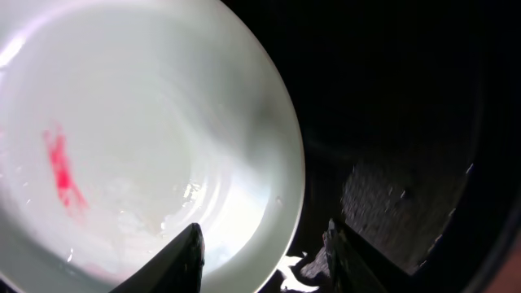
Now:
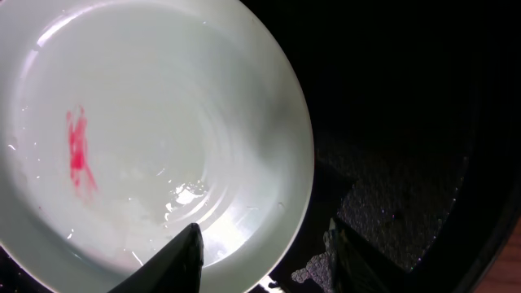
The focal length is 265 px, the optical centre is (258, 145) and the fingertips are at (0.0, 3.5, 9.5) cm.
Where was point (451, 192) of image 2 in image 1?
[465, 158]
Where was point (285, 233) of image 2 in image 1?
[285, 227]
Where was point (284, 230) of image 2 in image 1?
[284, 225]
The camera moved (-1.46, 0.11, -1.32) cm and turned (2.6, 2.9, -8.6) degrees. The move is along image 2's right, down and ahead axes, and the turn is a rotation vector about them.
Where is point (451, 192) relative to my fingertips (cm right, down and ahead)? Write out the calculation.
Match in image 1: (465, 158)
Lens distortion: small
Corrected for the turn = (465, 158) rotated by (-2.6, -2.9, 8.6) degrees = (440, 198)
Shift in x = 440 - 451 = -11 px
Pixels from centre = 440 - 258 = 182 px
Depth = (focal length * move right - pixels from centre * move ahead) / shift = (265 * (-1.46) - 182 * (-1.32)) / (-11) = (-386.9 - (-240.24)) / (-11) = -146.66 / (-11) = 13.3 cm
Right of the camera = (x - centre x) * depth / focal length = (451 - 258) * 13.3 / 265 = 9.7 cm
Down from the camera = (y - centre y) * depth / focal length = (192 - 145) * 13.3 / 265 = 2.4 cm
Offset = (right, down, depth) - fingertips = (9.7, 2.4, 13.3) - (0.0, 3.5, 9.5) = (9.7, -1.1, 3.8) cm
Between the fingers? no
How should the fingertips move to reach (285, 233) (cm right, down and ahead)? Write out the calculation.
Match in image 1: (285, 227)
Lens distortion: small
Corrected for the turn = (285, 227) rotated by (-2.6, -2.9, 8.6) degrees = (258, 242)
Shift in x = 258 - 285 = -27 px
Pixels from centre = 258 - 258 = 0 px
Depth = (focal length * move right - pixels from centre * move ahead) / shift = (265 * (-1.46) - 0 * (-1.32)) / (-27) = (-386.9 - 0) / (-27) = -386.9 / (-27) = 14.3 cm
Right of the camera = (x - centre x) * depth / focal length = (285 - 258) * 14.3 / 265 = 1.5 cm
Down from the camera = (y - centre y) * depth / focal length = (233 - 145) * 14.3 / 265 = 4.7 cm
Offset = (right, down, depth) - fingertips = (1.5, 4.7, 14.3) - (0.0, 3.5, 9.5) = (1.5, 1.2, 4.8) cm
Between the fingers? no
